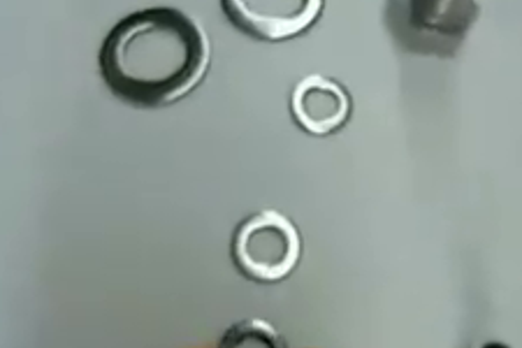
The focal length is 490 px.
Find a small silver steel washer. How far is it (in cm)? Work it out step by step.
Location: (316, 84)
Edge pixels: (298, 84), (341, 126)
Size in the image = √((341 − 298)² + (126 − 84)²) = 60 px
Real size ≈ 1.9 cm
Depth = focal length × real size / size in the image = 490 × 1.9 / 60 = 15.5 cm
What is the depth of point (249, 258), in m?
0.133
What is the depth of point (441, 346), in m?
0.122
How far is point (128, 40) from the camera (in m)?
0.161
